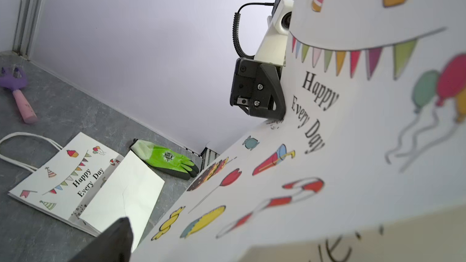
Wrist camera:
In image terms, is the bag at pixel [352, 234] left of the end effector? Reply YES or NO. NO
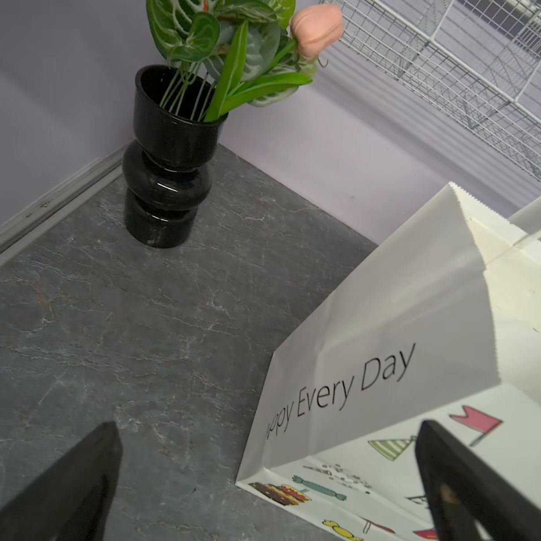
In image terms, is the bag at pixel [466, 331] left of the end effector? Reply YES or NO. NO
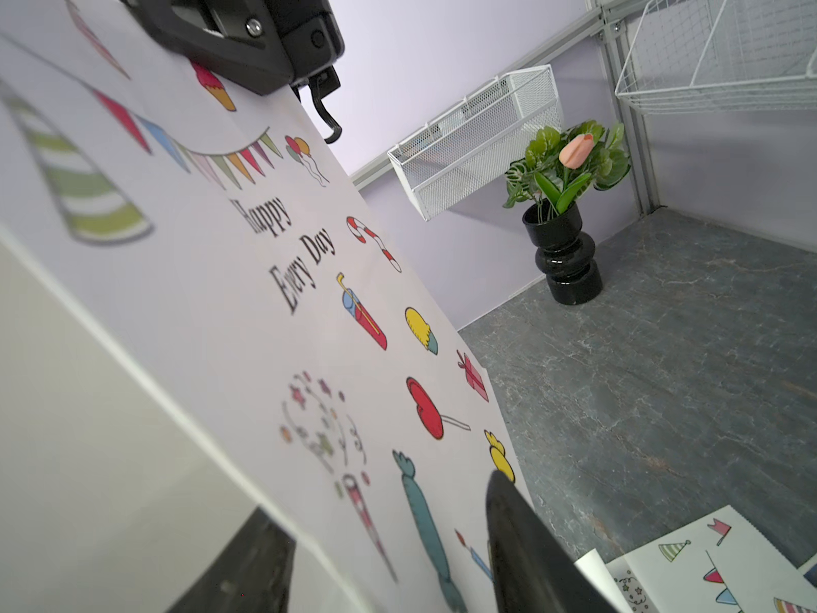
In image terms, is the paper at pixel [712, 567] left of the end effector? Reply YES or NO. NO
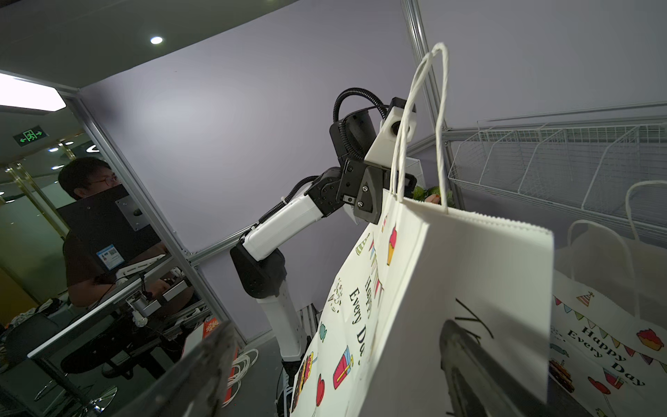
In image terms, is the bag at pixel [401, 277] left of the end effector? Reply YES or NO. NO
